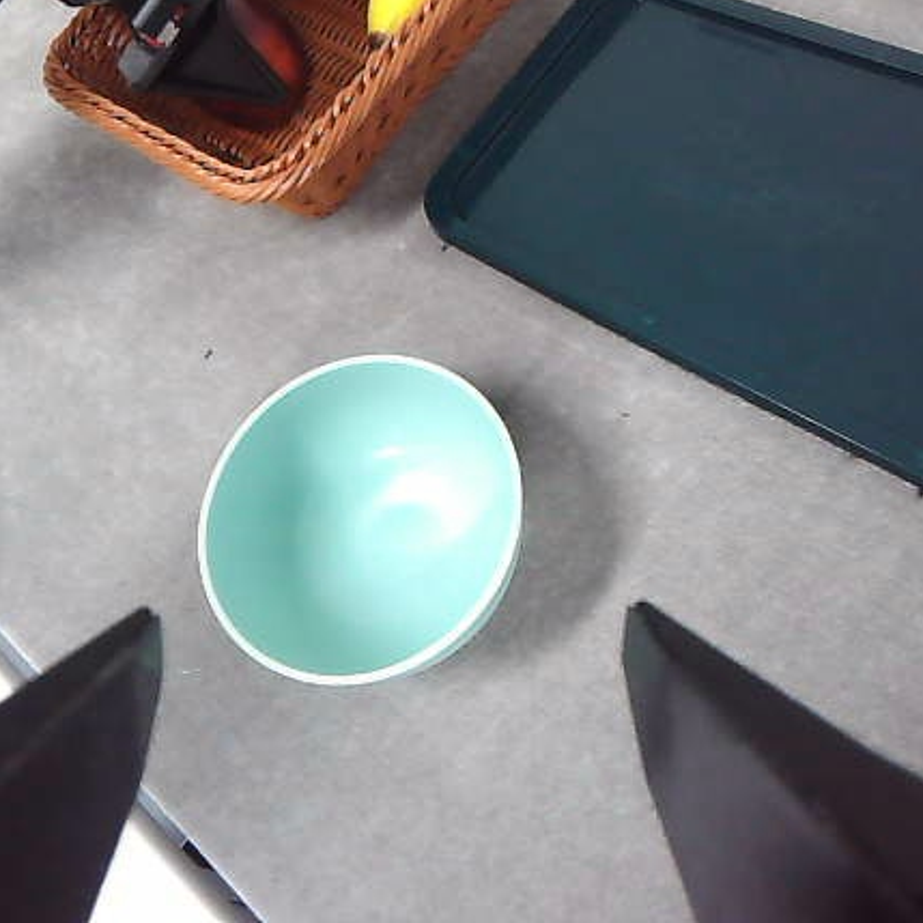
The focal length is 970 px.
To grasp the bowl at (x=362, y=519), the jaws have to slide left.
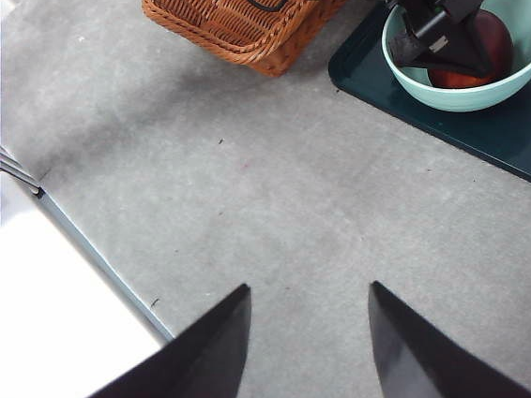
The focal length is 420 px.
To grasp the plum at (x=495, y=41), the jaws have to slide right.
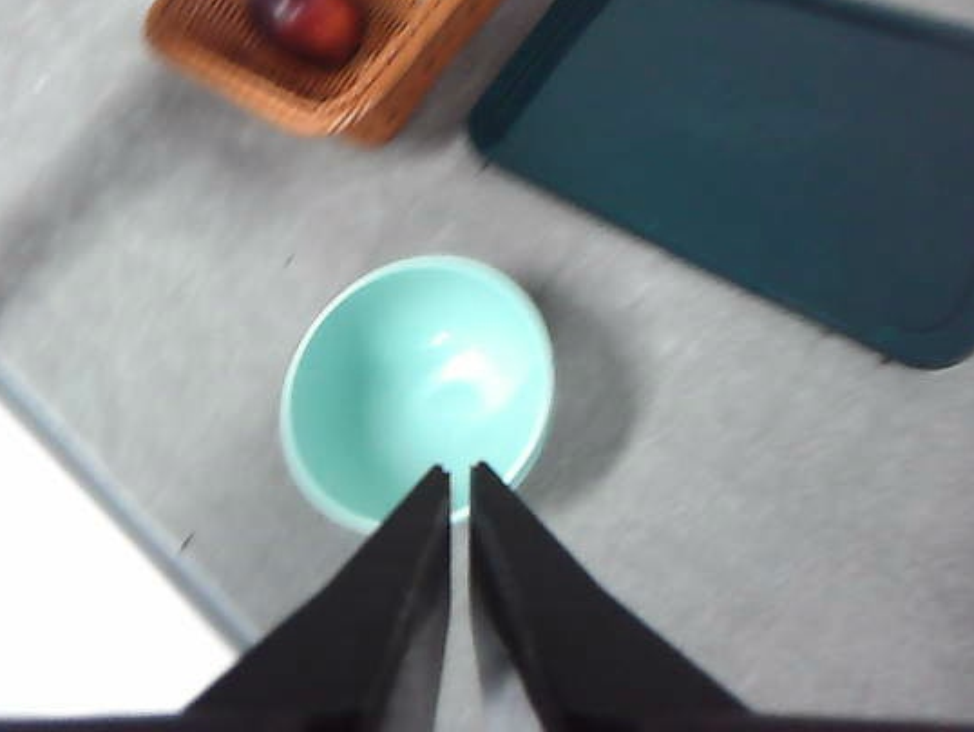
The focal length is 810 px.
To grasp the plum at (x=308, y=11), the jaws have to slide left.
